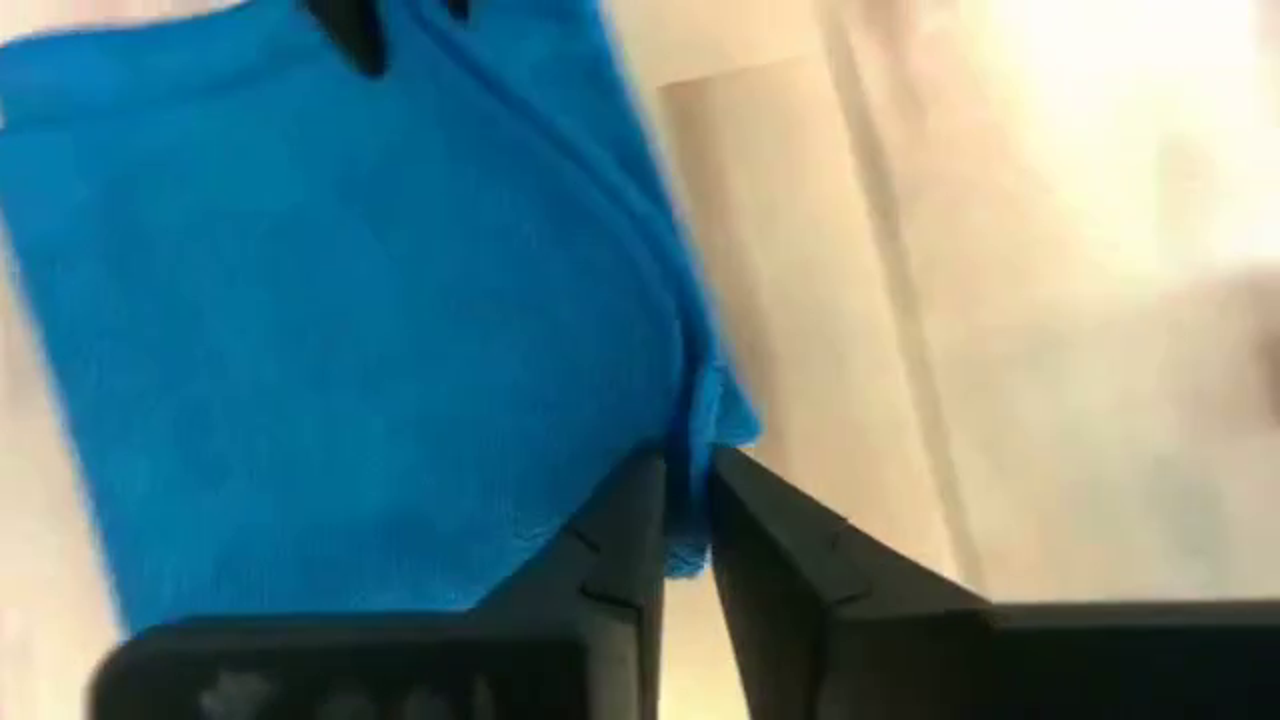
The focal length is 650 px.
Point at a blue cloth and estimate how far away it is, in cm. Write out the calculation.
Pixel: (357, 277)
Edge pixels: (48, 357), (685, 249)
Apparent size = √((685 − 48)² + (357 − 249)²) = 646 px
True size ≈ 13.9 cm
Depth = focal length × true size ÷ apparent size = 650 × 13.9 ÷ 646 = 14.0 cm
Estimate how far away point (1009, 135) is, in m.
0.157
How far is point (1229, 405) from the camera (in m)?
0.149
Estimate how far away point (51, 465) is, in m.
0.154
